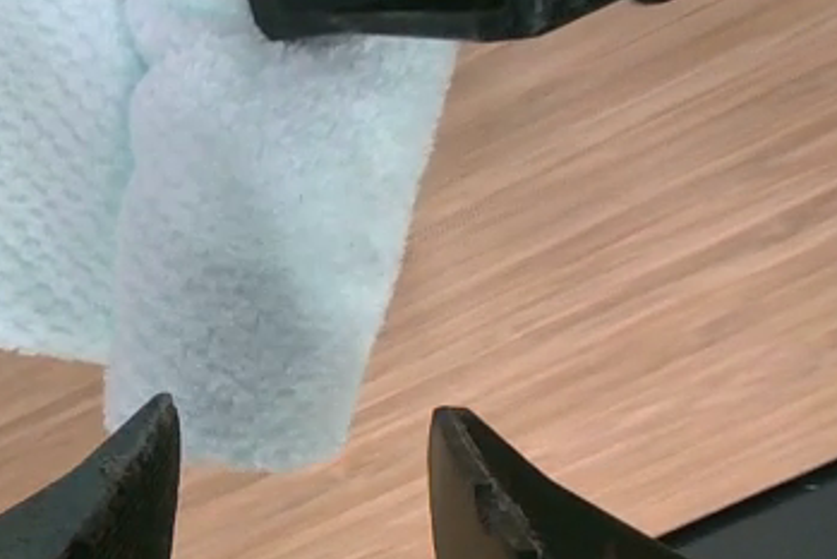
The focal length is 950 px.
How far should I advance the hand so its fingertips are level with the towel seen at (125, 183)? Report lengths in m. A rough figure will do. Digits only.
0.06
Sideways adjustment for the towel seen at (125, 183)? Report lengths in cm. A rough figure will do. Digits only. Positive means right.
-4
